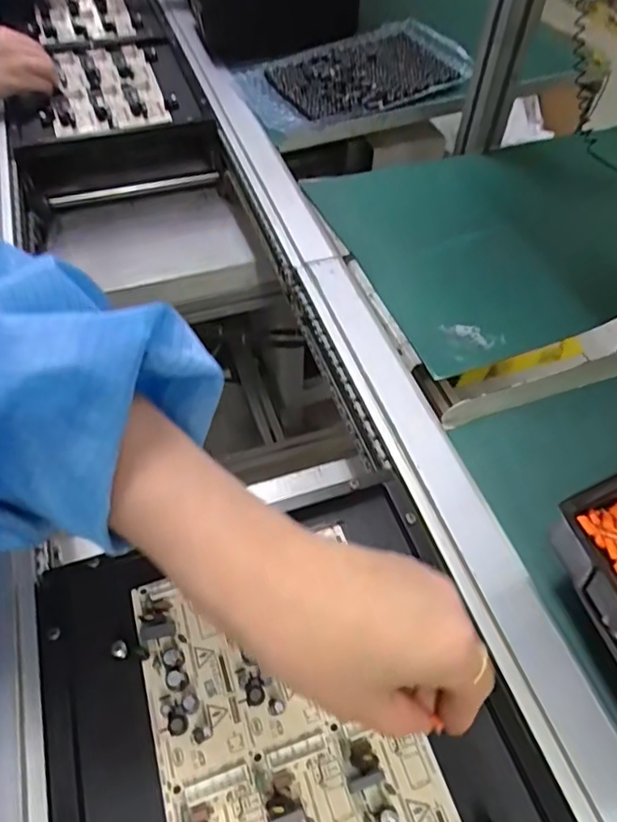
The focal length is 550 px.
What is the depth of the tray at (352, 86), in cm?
75.5
